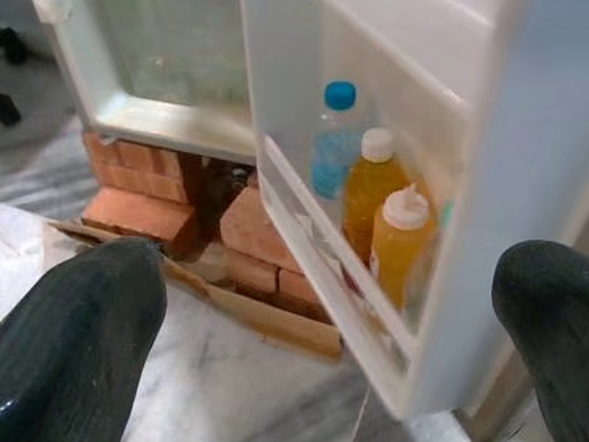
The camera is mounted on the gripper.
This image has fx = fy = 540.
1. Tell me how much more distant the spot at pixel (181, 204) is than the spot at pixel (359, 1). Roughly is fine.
The spot at pixel (181, 204) is farther by 24 in.
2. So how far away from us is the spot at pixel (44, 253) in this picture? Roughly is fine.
Around 40 in.
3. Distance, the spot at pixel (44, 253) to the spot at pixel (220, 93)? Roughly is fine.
They're about 18 in apart.
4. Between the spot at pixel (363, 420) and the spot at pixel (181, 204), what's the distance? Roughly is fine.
roughly 19 in
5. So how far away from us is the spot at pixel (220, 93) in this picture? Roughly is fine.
I'd estimate 35 in.
